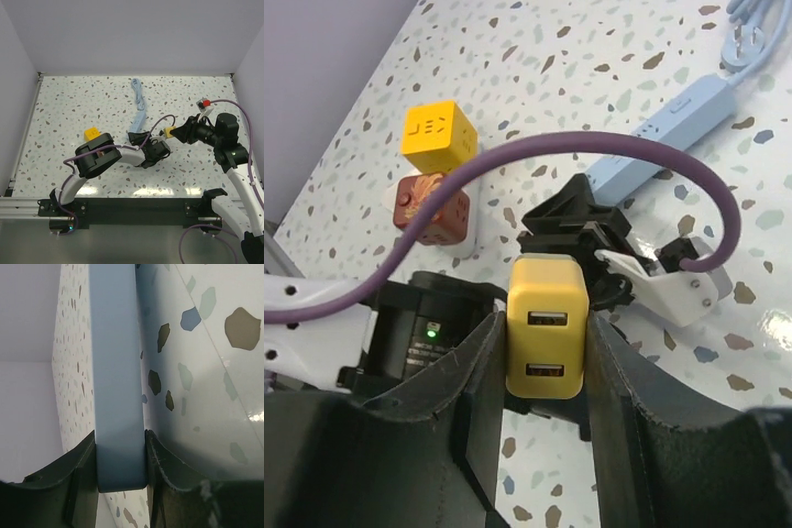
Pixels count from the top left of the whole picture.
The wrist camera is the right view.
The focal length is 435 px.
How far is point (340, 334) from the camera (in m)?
0.233
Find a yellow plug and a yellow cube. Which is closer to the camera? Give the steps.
Yellow plug: pixel (546, 337), depth: about 13.5 cm
Yellow cube: pixel (438, 130), depth: about 44.4 cm
Depths: 13.5 < 44.4
Closer: yellow plug
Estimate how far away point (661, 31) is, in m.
0.452
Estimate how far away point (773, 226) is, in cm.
34.4
